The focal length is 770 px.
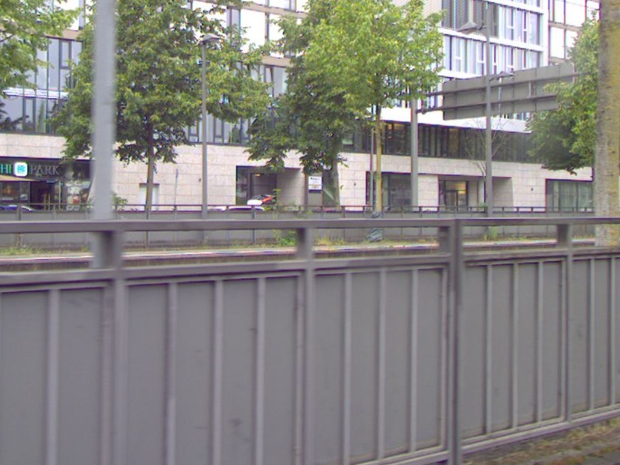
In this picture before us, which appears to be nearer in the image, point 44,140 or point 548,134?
point 44,140

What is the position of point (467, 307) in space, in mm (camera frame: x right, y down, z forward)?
(582, 269, 3104)

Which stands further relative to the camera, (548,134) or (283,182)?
(283,182)

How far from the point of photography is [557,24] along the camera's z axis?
69.7 m

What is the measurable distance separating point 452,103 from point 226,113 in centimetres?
1346

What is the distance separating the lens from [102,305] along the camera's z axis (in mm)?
8944

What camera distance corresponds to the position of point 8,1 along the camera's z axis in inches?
545

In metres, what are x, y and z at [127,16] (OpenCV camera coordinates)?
(-6.89, -7.87, 28.09)

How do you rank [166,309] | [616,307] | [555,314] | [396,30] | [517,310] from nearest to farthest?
[517,310], [555,314], [616,307], [166,309], [396,30]

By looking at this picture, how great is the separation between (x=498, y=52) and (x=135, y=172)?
31.8 m

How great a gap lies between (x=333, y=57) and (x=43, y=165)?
967 inches

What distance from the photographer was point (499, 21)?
201ft

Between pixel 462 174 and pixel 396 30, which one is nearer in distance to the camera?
pixel 396 30

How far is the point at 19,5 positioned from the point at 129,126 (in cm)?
1295

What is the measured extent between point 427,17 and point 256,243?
280 inches

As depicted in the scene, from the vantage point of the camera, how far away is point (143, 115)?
2646 centimetres

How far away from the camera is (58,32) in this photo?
44.7ft

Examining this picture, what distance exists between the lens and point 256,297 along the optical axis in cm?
996

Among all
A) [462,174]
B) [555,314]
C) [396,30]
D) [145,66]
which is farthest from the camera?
[462,174]

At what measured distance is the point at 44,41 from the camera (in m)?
13.7

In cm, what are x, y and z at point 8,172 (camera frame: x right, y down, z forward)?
(-1484, -283, 3590)

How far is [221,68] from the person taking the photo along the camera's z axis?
25.6 metres

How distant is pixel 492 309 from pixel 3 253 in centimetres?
1029
